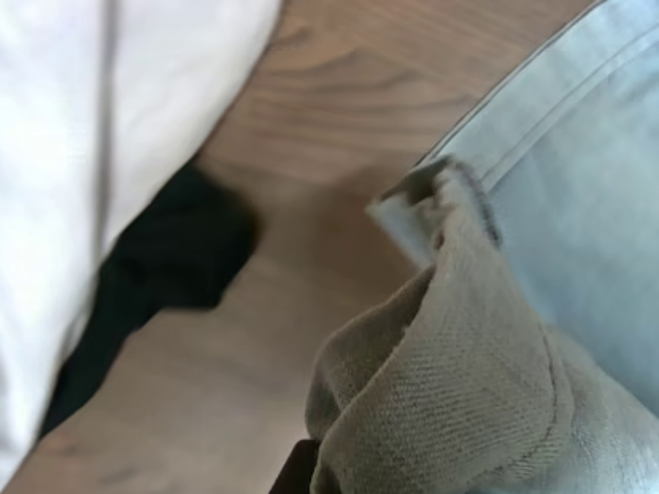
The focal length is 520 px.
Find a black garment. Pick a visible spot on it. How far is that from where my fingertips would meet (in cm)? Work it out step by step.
Where the fingertips would meet: at (350, 470), depth ≈ 9.5 cm
Black garment: at (175, 261), depth ≈ 27.5 cm
Forward = object depth - fingertip depth = 27.5 - 9.5 = 18.0 cm
Right of the fingertips ≈ -9.5 cm
Down from the fingertips ≈ -4.8 cm
Total distance = sqrt(forward^2 + right^2 + down^2) = sqrt(18.0^2 + (-9.5)^2 + (-4.8)^2) = 20.9 cm
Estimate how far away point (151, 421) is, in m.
0.32
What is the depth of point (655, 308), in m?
0.29
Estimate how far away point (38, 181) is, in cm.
25.2
